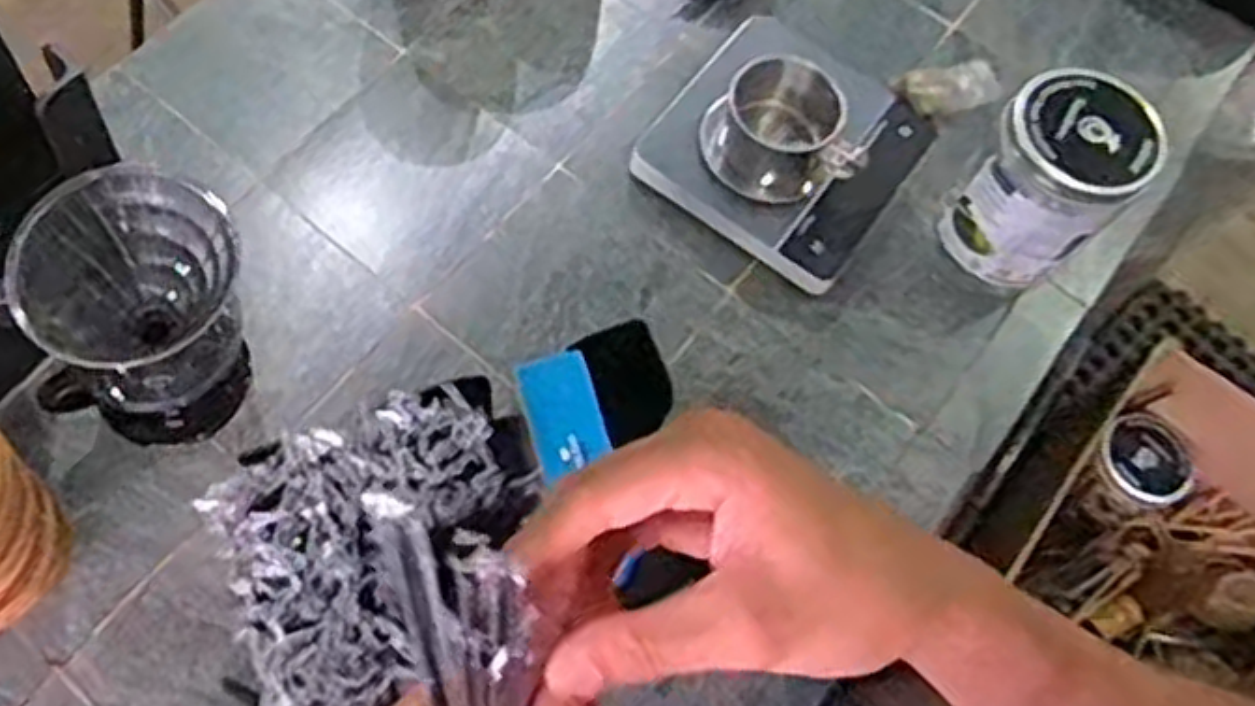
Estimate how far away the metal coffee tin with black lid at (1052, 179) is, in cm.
71.7
